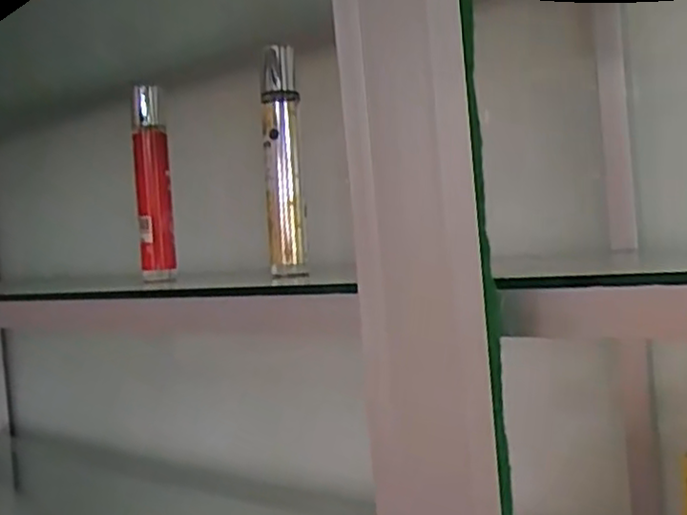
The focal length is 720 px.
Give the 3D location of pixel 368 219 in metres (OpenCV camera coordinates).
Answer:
(0.011, -0.016, 0.304)

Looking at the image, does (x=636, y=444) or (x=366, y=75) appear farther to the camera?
(x=636, y=444)

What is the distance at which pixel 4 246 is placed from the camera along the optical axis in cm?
105.9

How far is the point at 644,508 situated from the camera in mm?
547

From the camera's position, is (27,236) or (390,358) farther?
(27,236)

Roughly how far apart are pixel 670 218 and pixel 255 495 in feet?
2.64

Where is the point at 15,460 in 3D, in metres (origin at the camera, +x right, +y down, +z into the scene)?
(-0.483, 0.299, 1.058)

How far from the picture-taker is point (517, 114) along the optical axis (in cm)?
50.6

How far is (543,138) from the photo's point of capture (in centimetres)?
51.4

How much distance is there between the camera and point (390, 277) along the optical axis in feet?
0.99

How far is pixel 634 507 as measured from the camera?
548mm

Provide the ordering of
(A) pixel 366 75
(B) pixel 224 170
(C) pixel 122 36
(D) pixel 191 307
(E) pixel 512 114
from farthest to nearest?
1. (D) pixel 191 307
2. (B) pixel 224 170
3. (C) pixel 122 36
4. (E) pixel 512 114
5. (A) pixel 366 75

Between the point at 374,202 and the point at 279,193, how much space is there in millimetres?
226

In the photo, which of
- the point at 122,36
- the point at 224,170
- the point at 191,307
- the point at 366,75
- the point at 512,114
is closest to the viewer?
the point at 366,75

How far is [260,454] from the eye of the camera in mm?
1170

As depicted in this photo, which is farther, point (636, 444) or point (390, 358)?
point (636, 444)

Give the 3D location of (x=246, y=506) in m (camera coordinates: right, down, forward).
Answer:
(-0.154, 0.396, 1.140)

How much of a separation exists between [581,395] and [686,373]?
8.0 centimetres

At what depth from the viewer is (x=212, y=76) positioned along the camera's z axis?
0.94 metres

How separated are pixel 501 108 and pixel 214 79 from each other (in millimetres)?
535

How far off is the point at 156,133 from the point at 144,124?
12 millimetres

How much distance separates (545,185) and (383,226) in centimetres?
25.0

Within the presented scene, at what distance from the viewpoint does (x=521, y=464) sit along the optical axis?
1.778ft
